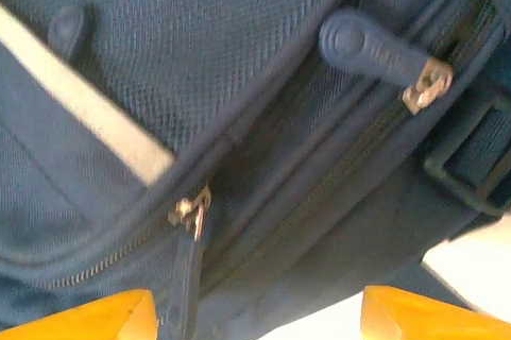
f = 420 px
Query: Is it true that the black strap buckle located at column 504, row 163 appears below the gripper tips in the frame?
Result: no
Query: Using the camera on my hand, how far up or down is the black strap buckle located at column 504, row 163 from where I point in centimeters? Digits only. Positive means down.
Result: -0.9
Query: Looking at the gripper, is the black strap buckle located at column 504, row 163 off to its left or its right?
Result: right
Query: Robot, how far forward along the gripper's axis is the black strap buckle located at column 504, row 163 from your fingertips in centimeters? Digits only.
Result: 5.4
